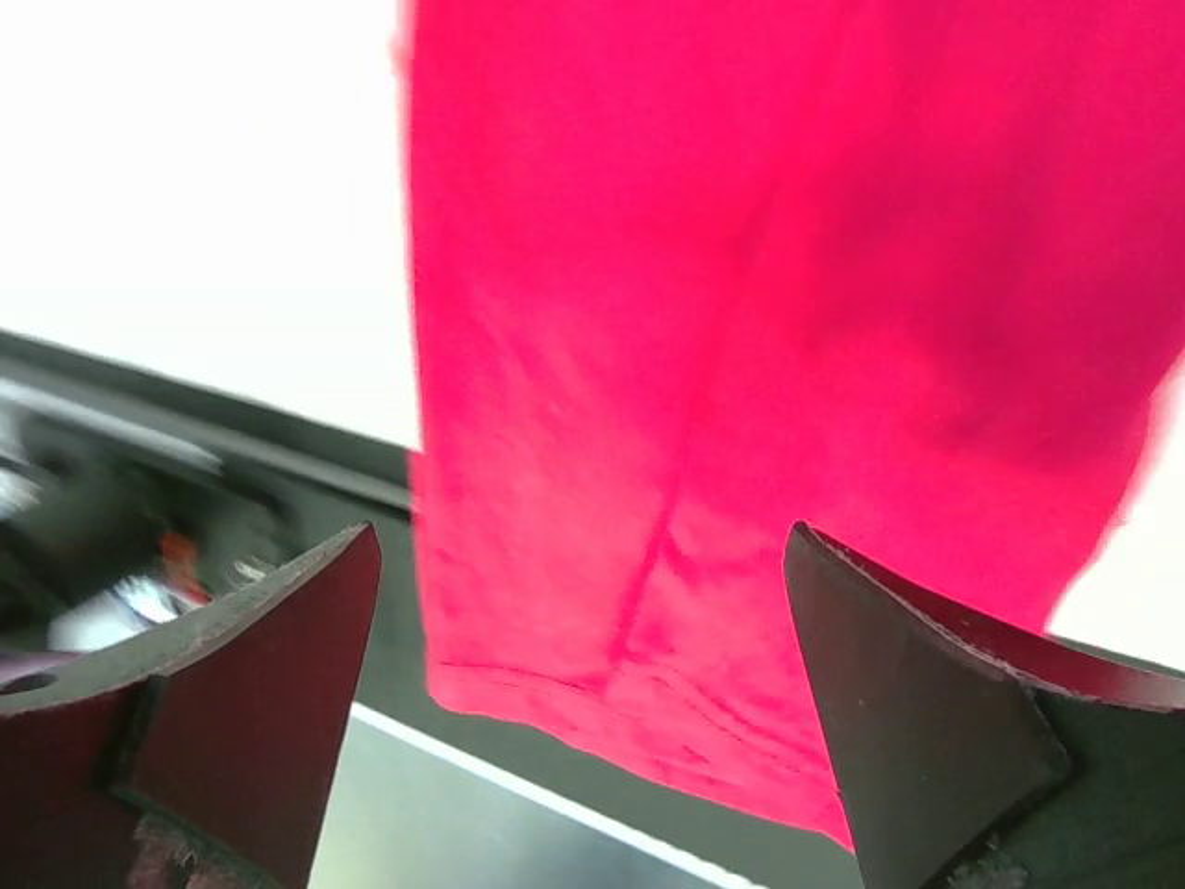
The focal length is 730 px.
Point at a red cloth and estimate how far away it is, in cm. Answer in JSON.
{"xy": [767, 263], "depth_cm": 20.4}
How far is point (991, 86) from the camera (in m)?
0.168
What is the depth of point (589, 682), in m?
0.291
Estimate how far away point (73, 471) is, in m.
0.376
